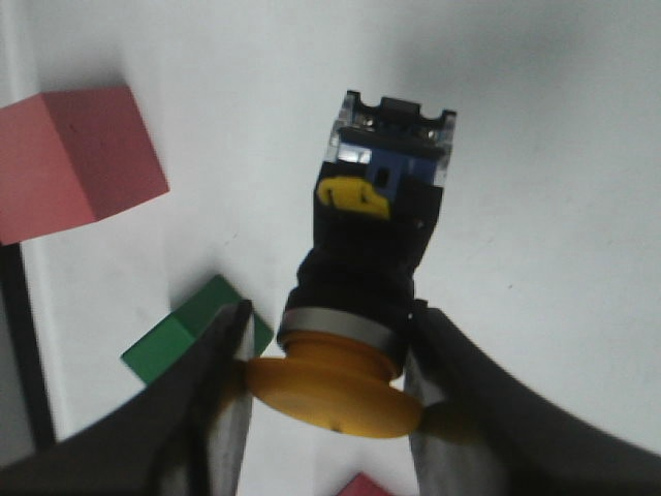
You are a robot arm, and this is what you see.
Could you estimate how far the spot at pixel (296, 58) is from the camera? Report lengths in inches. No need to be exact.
9 in.
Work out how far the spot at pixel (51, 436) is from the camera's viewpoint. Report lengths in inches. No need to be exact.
15 in.
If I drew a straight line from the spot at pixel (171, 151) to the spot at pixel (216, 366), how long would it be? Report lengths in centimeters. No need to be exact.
21 cm.
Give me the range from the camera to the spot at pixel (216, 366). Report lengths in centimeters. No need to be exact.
9 cm.
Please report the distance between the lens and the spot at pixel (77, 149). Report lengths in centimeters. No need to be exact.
23 cm.
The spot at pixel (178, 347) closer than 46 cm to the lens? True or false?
True.
